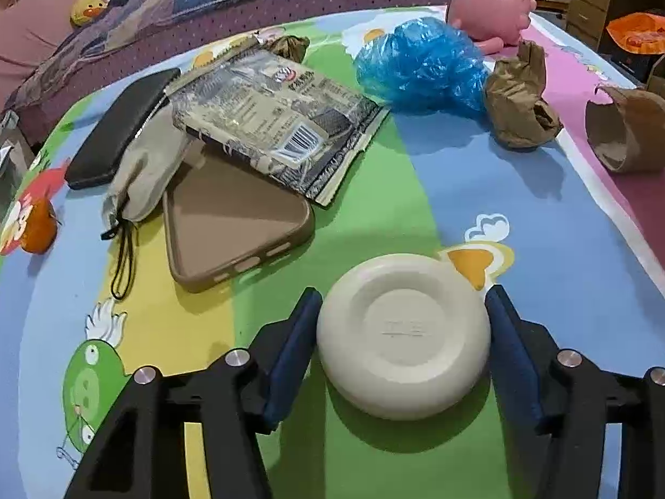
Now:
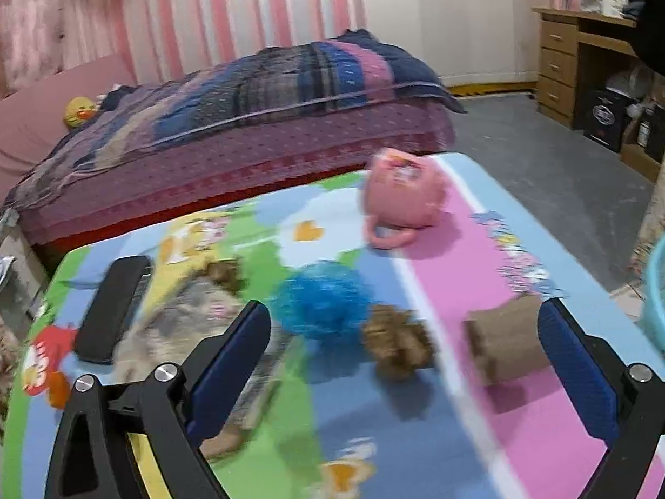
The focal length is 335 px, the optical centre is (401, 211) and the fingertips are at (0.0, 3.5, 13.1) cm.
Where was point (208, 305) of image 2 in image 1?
[272, 69]
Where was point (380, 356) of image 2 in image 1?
[515, 106]
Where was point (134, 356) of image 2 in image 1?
[148, 142]
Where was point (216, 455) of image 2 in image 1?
[279, 244]
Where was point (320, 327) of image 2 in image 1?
[427, 79]
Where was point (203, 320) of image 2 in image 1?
[267, 81]
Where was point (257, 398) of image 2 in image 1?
[337, 169]
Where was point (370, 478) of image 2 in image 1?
[510, 266]
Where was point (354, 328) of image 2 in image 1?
[466, 91]
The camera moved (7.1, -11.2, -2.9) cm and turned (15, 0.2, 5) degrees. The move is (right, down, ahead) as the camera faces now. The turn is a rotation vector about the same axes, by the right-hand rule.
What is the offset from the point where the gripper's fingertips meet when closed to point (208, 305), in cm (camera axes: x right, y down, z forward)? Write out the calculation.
Match in image 1: (272, 69)
Lens distortion: too large to triangulate
Estimated depth ≈ 24.0 cm
Right of the camera ≈ -16.3 cm
Down from the camera ≈ 7.9 cm
Offset = (right, down, depth) - fingertips = (-16.3, 7.9, 24.0) - (0.0, 3.5, 13.1) = (-16.3, 4.4, 10.9) cm
If I closed now, would that point be between the fingertips? no
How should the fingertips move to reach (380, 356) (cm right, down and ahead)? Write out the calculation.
Match in image 1: (515, 106)
Lens distortion: too large to triangulate
Estimated depth ≈ 20.1 cm
Right of the camera ≈ -1.4 cm
Down from the camera ≈ 9.4 cm
Offset = (right, down, depth) - fingertips = (-1.4, 9.4, 20.1) - (0.0, 3.5, 13.1) = (-1.4, 5.9, 7.0) cm
If I closed now, would that point be between the fingertips? no
